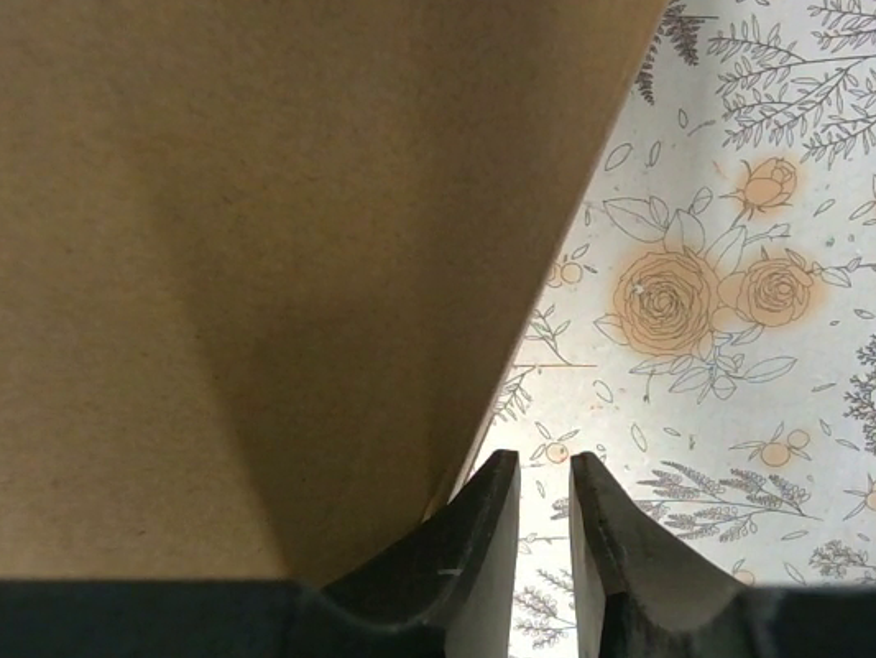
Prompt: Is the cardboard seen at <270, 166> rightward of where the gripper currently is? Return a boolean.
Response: false

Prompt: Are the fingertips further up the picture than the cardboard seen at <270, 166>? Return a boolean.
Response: false

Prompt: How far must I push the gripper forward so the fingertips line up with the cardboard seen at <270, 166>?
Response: 0.6 centimeters

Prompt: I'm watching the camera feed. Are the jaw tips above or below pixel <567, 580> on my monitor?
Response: above

